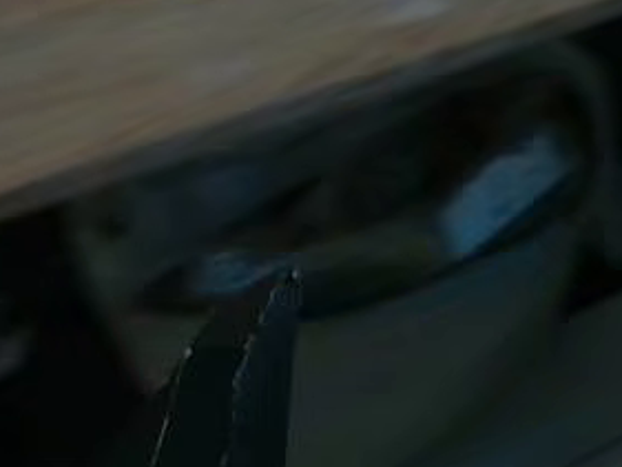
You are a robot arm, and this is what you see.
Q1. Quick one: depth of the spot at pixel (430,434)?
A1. 81.7 centimeters

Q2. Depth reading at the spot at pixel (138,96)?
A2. 37.2 centimeters

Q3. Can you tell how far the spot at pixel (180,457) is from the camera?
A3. 7.8 centimeters

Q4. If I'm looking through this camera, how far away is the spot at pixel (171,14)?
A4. 41.7 centimeters

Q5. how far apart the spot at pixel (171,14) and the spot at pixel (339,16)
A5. 7.8 centimeters

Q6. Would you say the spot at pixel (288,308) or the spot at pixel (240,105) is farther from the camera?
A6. the spot at pixel (240,105)

